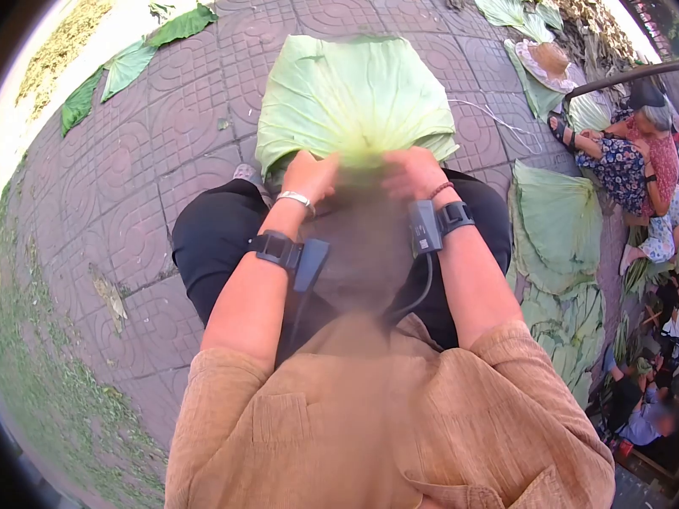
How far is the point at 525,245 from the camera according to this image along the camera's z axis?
2.667 ft

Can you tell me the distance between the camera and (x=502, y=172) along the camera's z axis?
796 mm

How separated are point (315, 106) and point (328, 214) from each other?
1.162ft

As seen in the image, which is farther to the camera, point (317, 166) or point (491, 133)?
point (491, 133)

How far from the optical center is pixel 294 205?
1.037 ft

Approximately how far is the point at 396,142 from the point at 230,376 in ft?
1.38

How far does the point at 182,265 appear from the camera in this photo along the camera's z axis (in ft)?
0.99

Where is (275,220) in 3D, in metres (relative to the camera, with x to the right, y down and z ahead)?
(-0.080, -0.042, 0.317)

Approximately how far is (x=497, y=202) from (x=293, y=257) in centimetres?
31.5

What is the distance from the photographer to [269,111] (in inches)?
17.25

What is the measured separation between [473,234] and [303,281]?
0.747 ft

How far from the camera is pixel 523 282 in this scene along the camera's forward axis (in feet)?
2.80

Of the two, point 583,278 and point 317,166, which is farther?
point 583,278

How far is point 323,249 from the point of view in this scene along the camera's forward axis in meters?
0.32

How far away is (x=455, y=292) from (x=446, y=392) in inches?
5.47

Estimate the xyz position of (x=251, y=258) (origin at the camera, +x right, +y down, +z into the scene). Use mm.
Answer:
(-105, 5, 297)

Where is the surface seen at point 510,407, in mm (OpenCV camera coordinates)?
(146, 135, 162)

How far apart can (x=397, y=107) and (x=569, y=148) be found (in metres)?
1.07

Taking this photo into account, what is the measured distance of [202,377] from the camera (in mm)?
209

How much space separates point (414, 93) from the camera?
0.44 metres
